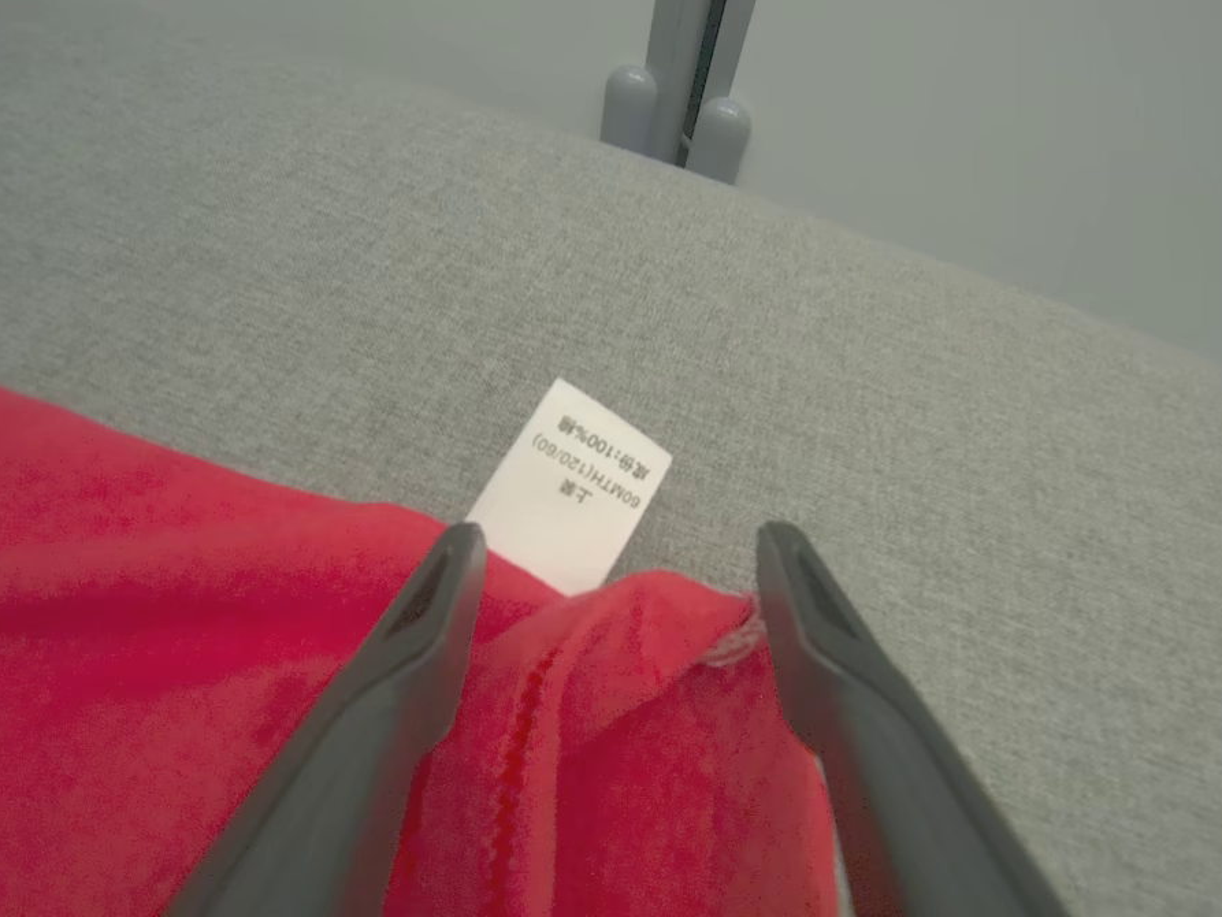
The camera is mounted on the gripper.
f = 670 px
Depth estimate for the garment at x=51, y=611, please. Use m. 0.097 m.
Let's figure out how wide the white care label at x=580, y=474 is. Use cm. 2.5 cm.
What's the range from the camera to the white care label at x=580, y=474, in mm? 114 mm.
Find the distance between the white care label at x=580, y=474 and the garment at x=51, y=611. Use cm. 8.1 cm.
